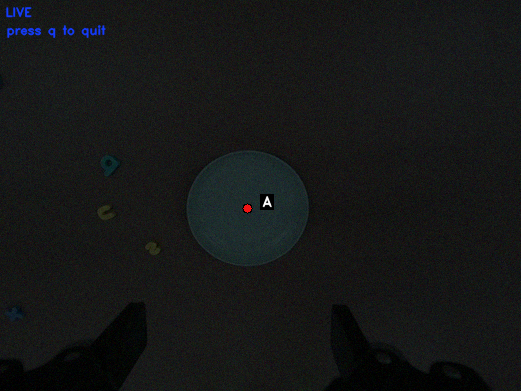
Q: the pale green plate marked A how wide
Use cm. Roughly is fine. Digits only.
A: 20
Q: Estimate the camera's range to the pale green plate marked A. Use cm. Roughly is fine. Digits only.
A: 54
